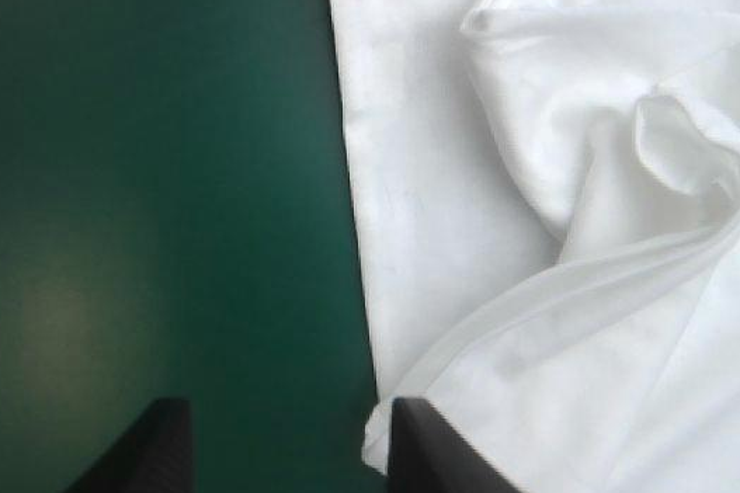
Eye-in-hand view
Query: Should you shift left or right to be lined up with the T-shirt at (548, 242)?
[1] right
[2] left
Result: 1
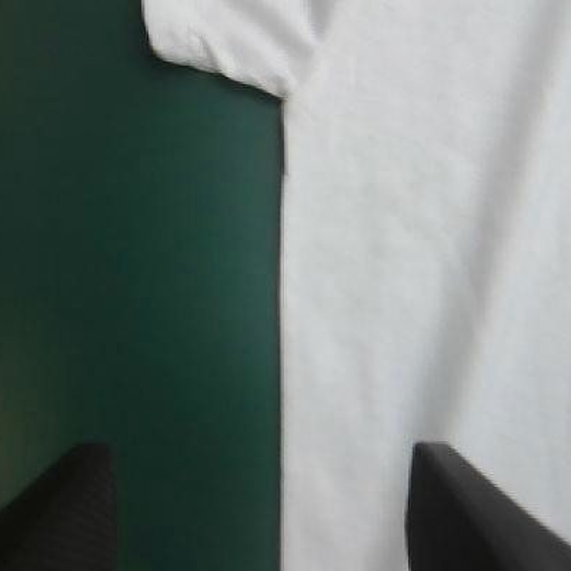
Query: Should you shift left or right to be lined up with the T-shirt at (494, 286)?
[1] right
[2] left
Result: 1
